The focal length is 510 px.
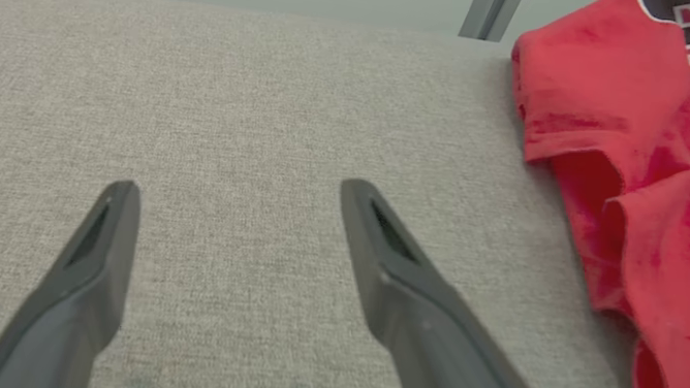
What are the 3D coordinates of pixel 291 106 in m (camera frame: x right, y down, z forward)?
(-0.027, -0.044, 0.262)

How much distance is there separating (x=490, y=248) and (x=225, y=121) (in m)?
0.126

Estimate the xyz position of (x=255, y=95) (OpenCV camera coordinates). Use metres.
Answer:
(-0.046, -0.051, 0.263)

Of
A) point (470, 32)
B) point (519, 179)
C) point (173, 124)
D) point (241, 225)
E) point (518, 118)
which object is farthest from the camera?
point (470, 32)

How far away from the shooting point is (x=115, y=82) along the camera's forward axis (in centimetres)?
24.5

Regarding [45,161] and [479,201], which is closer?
[45,161]

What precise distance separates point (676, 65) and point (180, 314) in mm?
257

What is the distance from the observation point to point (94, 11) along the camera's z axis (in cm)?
31.0

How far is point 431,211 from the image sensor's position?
8.87 inches

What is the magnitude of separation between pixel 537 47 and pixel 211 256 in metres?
0.221

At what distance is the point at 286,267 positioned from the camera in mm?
185

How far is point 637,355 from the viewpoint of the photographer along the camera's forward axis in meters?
0.183

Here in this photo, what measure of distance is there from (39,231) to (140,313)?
0.050 meters

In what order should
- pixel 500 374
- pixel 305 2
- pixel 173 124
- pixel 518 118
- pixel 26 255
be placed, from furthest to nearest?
pixel 305 2 > pixel 518 118 > pixel 173 124 > pixel 26 255 > pixel 500 374

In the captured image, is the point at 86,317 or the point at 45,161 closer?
the point at 86,317

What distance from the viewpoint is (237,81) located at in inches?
10.61

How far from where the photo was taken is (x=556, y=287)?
0.211m

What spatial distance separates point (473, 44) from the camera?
40.2cm

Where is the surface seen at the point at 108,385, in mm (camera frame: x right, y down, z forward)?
(-66, 54, 142)

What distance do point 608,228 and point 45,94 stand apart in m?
0.244

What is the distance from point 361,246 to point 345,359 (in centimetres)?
8.4

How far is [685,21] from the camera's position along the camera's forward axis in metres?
0.306

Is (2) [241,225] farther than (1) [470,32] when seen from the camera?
No
